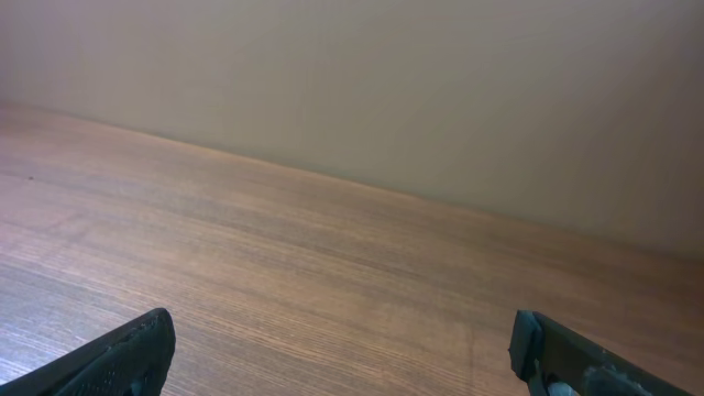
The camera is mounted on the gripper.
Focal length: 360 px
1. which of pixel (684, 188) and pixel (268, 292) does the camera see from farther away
Pixel (684, 188)
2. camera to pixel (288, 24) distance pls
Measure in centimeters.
58 cm
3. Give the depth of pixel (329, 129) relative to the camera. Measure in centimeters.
64 cm
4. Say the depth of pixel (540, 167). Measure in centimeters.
58 cm
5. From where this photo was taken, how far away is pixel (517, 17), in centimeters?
50 cm
